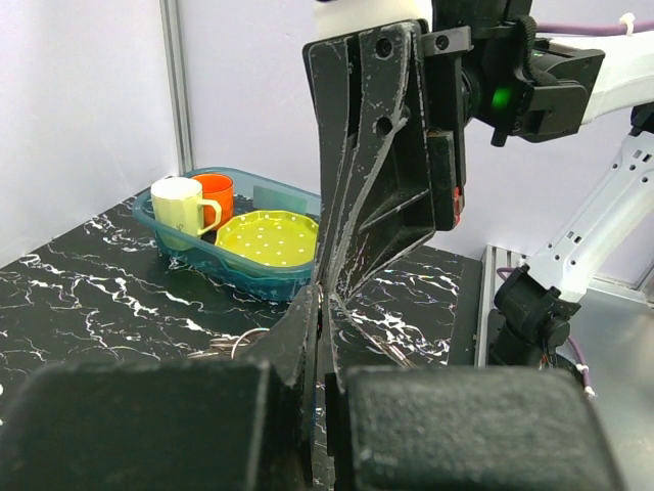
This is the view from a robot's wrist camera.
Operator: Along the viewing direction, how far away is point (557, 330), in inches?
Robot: 19.1 inches
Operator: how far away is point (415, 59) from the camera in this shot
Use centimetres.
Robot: 17.0 centimetres
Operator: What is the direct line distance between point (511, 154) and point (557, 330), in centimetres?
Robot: 37.3 centimetres
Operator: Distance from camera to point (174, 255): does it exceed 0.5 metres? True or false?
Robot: true
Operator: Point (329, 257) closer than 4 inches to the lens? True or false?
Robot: false
